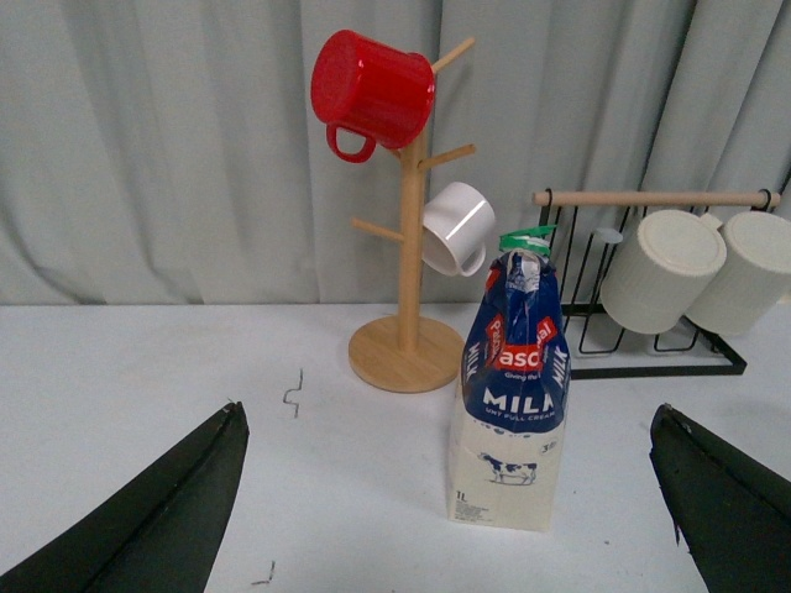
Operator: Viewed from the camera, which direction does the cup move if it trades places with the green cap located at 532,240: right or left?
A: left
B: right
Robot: B
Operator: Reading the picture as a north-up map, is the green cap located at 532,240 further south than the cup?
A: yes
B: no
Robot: A
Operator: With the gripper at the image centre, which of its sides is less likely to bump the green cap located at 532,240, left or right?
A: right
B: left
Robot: B
